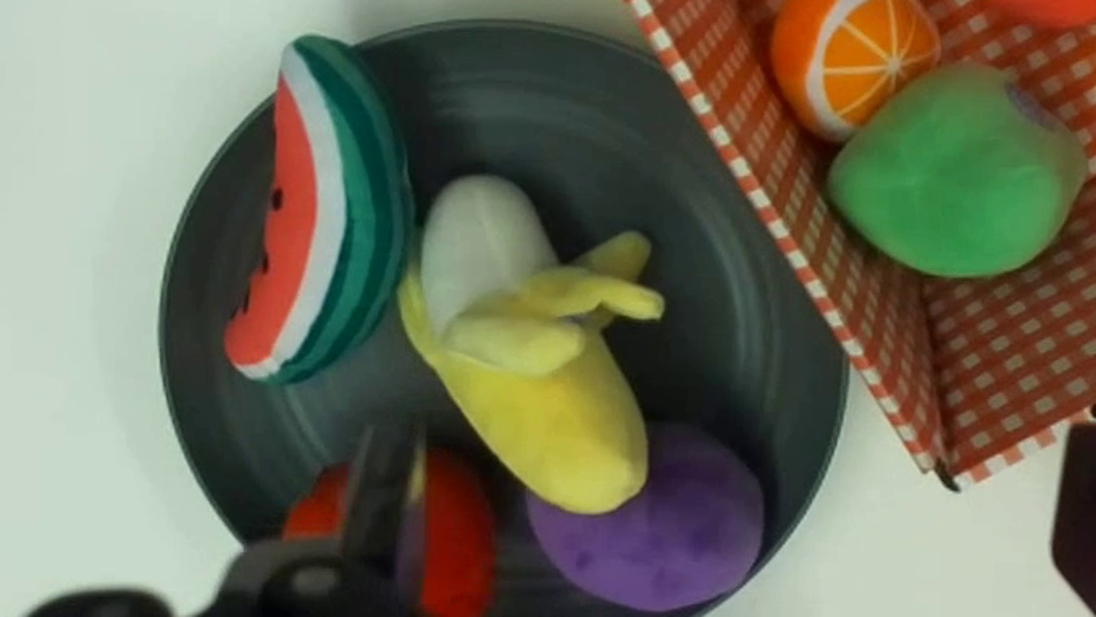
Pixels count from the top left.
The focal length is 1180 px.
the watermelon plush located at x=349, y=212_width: 48 mm
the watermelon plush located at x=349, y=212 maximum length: 114 mm
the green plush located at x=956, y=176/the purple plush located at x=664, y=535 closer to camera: the green plush
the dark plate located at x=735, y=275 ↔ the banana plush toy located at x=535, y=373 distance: 110 mm
